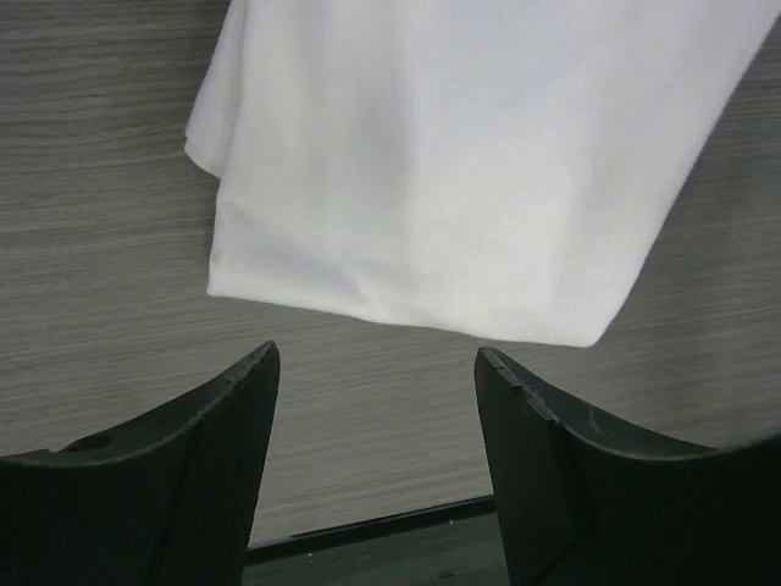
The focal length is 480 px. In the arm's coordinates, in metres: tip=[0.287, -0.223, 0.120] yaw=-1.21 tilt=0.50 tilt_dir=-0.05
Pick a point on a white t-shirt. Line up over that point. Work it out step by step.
White t-shirt: pixel (459, 165)
Spot straight below the gripper: (344, 264)
Error right in the image ~ 0.053 m
Error up in the image ~ 0.043 m
Image right, in the arm's axes = (cos(yaw), sin(yaw)) = (cos(-1.21), sin(-1.21)) = (0.353, -0.936)
Image up, in the arm's axes = (-sin(yaw), cos(yaw)) = (0.936, 0.353)
Move = error right * image right + error up * image up = 0.053 * (0.353, -0.936) + 0.043 * (0.936, 0.353) = (0.059, -0.034) m
Target = tip + move = (0.287, -0.223) + (0.059, -0.034) = (0.346, -0.257) m
Distance to move = sqrt(0.059**2 + (-0.034)**2) = 0.068 m
Lined up before moving (within 0.02 m)? 0.068 >= 0.02, so no
